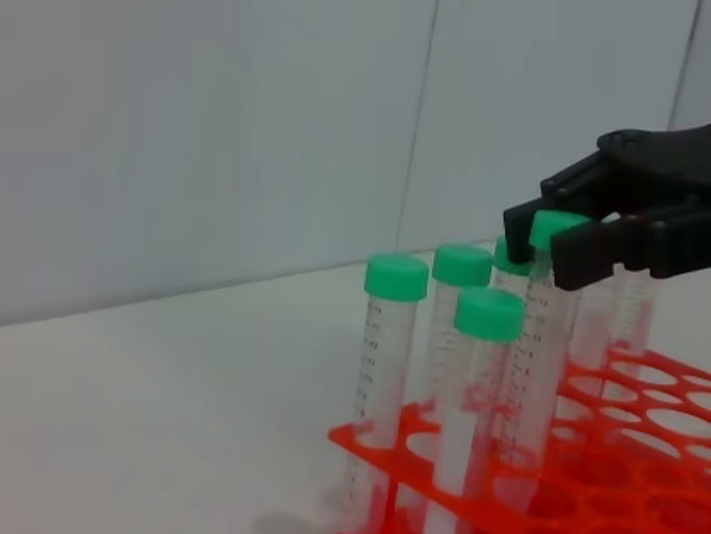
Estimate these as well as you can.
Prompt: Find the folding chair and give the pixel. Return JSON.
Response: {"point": null}

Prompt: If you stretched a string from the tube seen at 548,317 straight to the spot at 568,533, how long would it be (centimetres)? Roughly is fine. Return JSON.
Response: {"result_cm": 7}

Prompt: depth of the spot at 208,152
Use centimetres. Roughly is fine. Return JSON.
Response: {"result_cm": 60}

